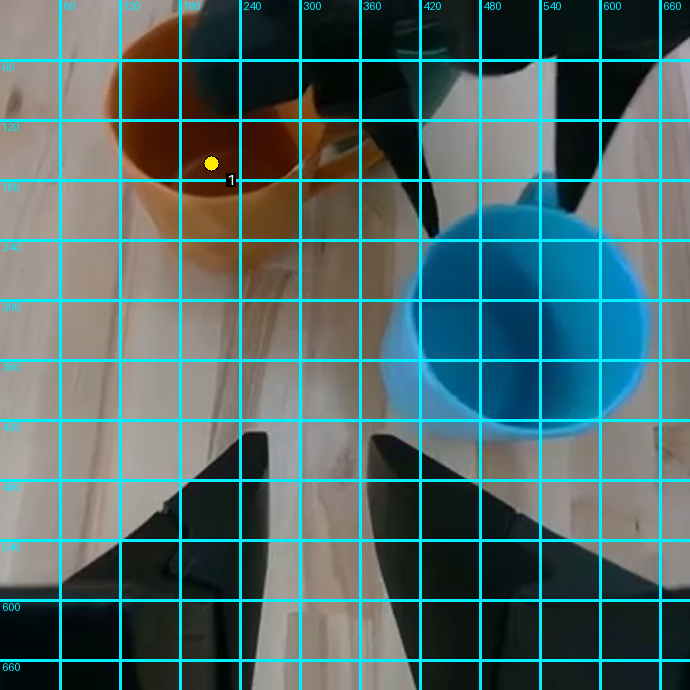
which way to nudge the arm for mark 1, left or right left
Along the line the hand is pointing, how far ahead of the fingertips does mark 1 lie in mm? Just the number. 247
